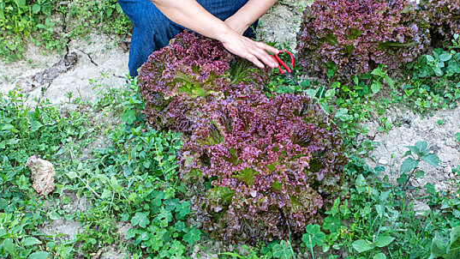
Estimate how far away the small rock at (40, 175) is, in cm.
300.6
